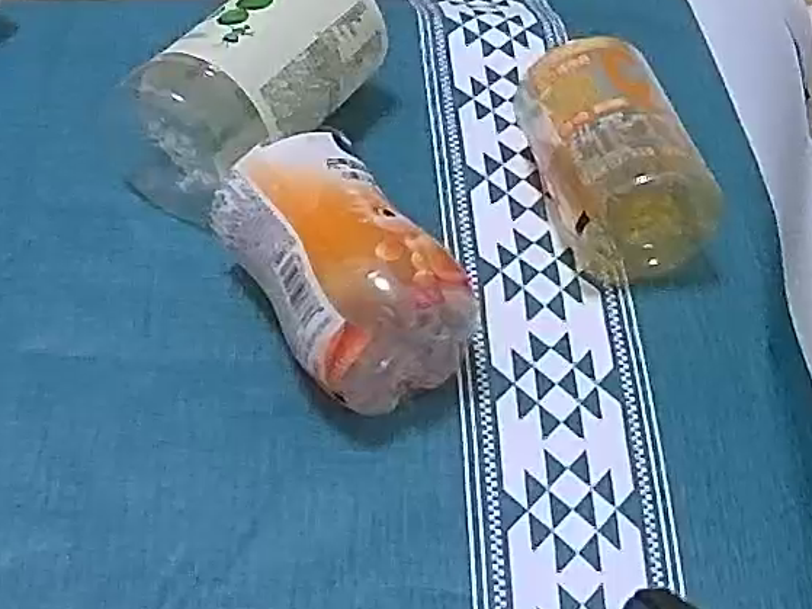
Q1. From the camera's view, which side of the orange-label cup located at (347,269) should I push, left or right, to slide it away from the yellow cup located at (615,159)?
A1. right

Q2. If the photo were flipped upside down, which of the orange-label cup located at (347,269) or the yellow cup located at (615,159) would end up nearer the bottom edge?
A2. the yellow cup

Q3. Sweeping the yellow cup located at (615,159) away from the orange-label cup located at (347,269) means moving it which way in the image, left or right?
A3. right

